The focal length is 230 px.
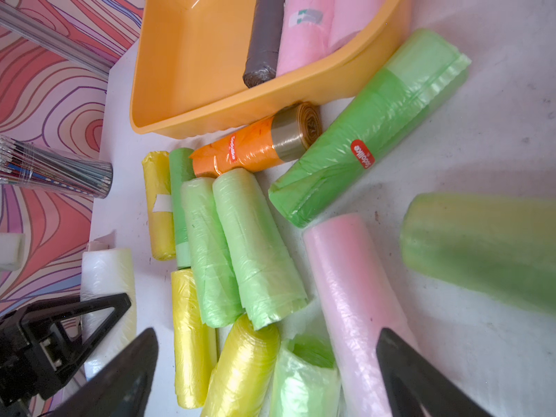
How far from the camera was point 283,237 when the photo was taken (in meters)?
0.240

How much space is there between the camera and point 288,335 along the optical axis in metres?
0.224

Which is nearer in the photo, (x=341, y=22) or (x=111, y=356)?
(x=341, y=22)

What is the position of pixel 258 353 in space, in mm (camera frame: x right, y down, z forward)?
(-18, 115, 198)

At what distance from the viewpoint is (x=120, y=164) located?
51.1cm

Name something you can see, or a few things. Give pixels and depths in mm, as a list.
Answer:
- pink roll (348,288): 155 mm

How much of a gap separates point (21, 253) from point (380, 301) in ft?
0.979

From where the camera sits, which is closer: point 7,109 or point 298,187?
point 298,187

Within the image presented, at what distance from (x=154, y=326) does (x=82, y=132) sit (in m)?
0.572

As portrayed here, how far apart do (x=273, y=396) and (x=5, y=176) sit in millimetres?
568

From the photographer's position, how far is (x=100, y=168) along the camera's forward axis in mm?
517

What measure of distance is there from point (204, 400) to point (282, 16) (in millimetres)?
371

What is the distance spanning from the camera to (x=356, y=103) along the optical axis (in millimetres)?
169

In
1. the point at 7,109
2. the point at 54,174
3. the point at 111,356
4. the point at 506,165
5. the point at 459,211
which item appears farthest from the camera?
the point at 7,109

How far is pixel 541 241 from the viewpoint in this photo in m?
0.113

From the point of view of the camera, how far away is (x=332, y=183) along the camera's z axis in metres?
0.178

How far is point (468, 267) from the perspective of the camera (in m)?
0.127

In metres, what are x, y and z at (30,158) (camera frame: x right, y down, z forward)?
(-0.468, -0.089, 0.417)
